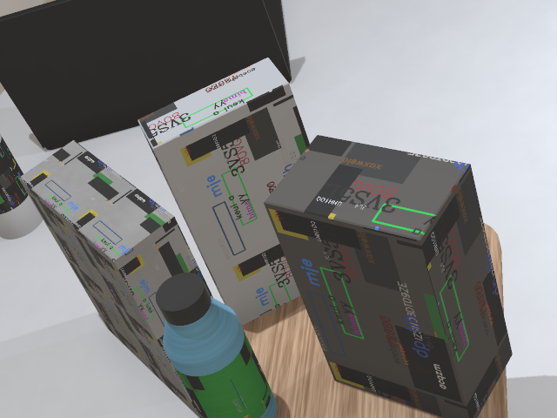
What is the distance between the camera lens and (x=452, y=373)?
62.1cm

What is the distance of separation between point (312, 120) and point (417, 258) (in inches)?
27.65

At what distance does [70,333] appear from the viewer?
3.627 feet

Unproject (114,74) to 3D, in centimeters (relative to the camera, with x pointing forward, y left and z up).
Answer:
(127.3, 19.2, 15.8)

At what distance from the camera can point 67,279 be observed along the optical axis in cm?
116.8

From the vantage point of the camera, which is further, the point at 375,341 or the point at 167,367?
the point at 167,367

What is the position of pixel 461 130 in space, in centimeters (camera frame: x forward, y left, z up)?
(116.4, -19.6, 8.4)

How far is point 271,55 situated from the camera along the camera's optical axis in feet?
4.188

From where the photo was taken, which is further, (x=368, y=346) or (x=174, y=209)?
(x=174, y=209)

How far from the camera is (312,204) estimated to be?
23.22 inches

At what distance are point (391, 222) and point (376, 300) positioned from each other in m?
0.066

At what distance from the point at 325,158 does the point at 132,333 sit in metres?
0.425

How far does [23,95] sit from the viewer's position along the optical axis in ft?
4.209

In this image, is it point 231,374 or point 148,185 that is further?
point 148,185

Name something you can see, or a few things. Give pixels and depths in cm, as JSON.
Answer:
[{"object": "box", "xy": [114, 249], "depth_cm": 85.0}]

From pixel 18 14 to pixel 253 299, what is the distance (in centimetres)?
58.4

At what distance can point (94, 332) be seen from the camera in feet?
3.602

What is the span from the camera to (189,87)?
1301 millimetres
